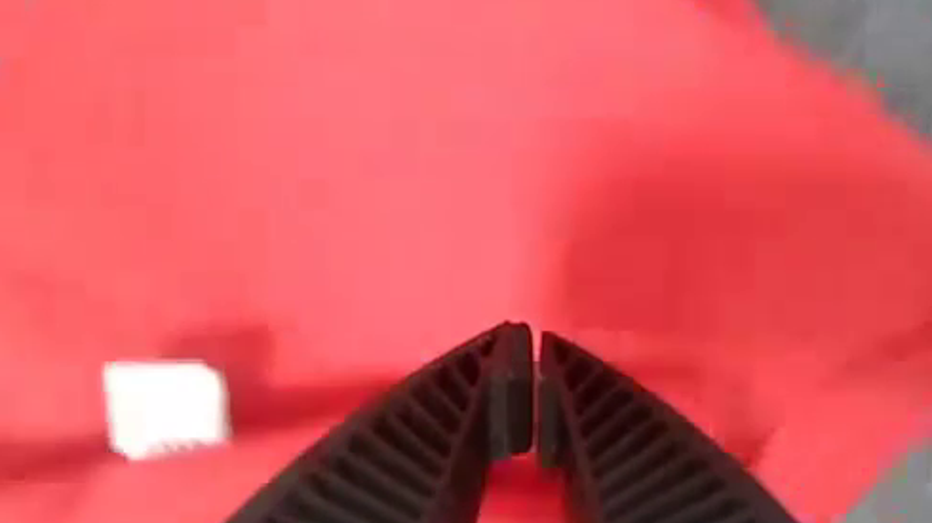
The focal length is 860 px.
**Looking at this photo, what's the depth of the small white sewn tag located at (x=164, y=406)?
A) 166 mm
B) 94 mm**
A

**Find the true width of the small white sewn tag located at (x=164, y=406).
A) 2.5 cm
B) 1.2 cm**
A

